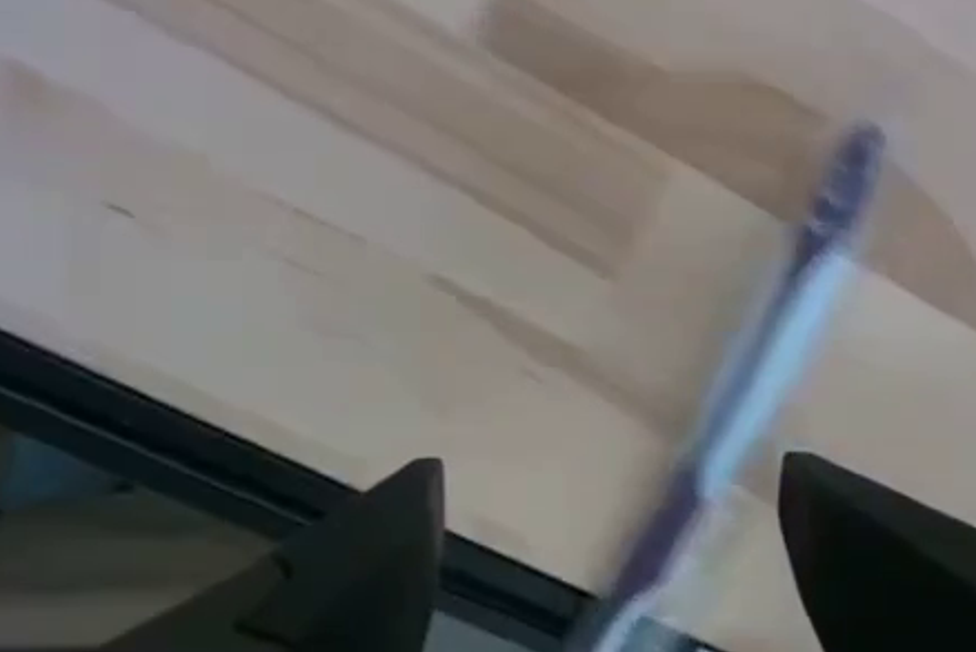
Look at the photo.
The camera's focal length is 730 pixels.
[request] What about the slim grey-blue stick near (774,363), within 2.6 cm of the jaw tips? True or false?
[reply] False
